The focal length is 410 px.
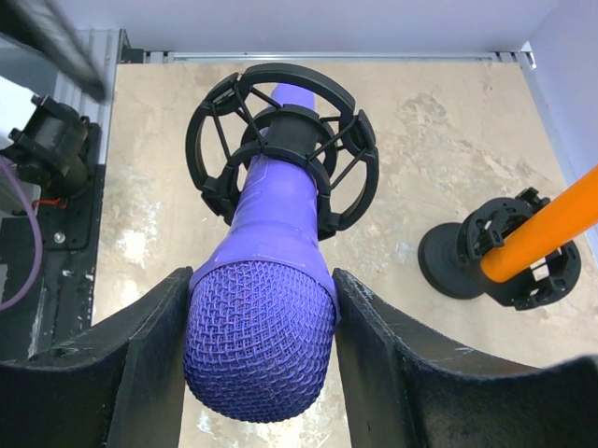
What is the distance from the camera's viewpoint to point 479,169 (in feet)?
2.144

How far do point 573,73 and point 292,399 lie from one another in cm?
79.7

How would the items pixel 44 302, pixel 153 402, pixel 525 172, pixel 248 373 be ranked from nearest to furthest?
pixel 153 402 < pixel 248 373 < pixel 44 302 < pixel 525 172

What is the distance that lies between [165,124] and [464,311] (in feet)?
1.671

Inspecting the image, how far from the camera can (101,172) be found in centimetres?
56.7

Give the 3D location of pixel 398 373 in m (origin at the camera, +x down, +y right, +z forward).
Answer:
(0.027, 0.018, 0.075)

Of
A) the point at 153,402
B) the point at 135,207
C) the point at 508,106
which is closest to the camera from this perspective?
the point at 153,402

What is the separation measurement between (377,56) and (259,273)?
28.84 inches

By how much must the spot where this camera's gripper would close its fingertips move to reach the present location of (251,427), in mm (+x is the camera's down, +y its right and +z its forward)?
(210, -42, 318)

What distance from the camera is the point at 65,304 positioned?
19.21 inches

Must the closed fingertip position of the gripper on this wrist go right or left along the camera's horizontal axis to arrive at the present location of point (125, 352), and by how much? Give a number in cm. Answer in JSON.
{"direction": "left", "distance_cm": 2.1}

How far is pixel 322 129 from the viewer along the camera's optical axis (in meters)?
0.191

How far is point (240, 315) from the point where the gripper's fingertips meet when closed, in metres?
0.042

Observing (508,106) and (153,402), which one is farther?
(508,106)

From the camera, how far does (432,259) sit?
566mm

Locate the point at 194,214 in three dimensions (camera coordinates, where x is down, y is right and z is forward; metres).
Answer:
(-0.014, -0.147, 0.563)

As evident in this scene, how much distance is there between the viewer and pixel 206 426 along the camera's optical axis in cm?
46.1

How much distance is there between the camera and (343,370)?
10.5 cm

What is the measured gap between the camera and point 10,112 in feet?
1.299

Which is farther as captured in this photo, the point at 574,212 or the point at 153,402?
the point at 574,212

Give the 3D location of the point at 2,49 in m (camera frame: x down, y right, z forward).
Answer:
(-0.288, -0.489, 0.630)

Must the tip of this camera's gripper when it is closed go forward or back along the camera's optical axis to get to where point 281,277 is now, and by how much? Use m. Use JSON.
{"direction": "back", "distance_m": 0.033}

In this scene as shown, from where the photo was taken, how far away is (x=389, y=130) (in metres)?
0.662

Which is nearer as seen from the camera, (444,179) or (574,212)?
(574,212)

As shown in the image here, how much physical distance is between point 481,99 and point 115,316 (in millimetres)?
750

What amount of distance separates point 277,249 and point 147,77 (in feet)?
2.064

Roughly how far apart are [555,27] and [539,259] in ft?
1.840
